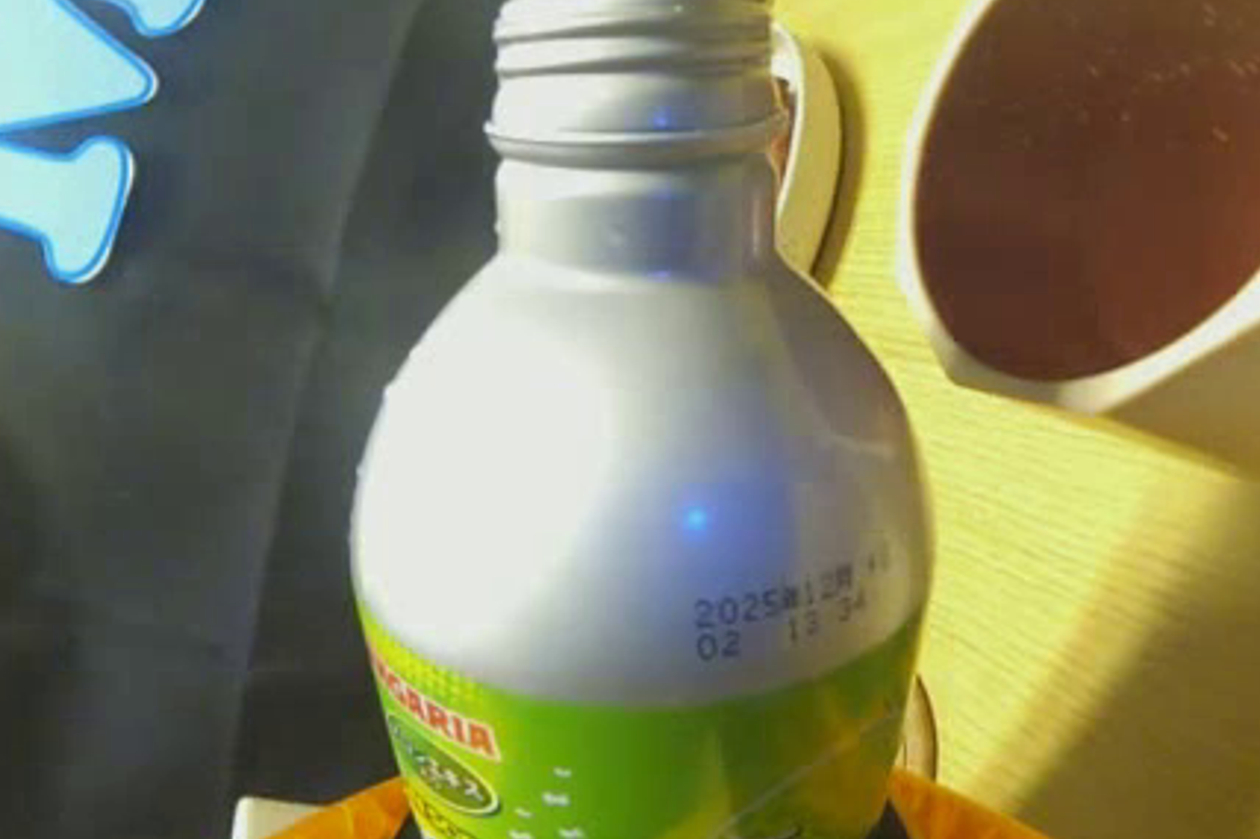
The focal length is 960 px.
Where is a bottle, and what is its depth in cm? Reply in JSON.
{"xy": [643, 566], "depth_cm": 8.0}
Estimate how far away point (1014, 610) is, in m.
0.233
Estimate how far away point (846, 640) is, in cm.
8.7
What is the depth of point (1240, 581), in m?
0.172
